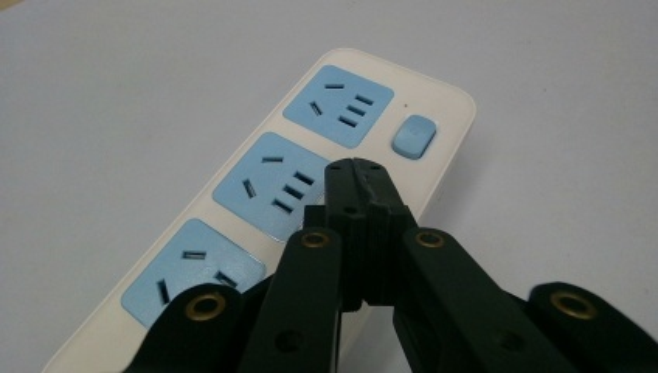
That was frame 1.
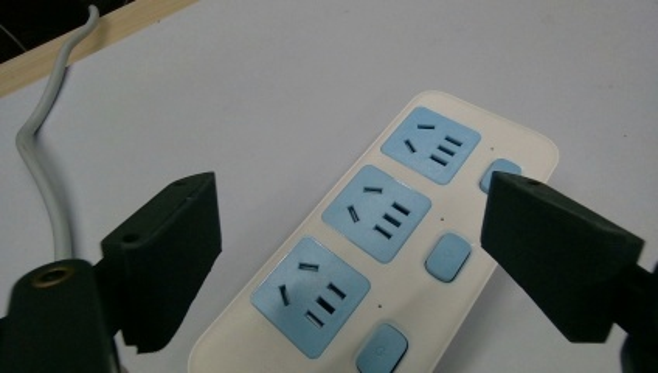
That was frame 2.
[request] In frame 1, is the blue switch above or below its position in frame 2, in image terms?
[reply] Above.
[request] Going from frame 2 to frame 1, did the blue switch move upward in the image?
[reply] Yes.
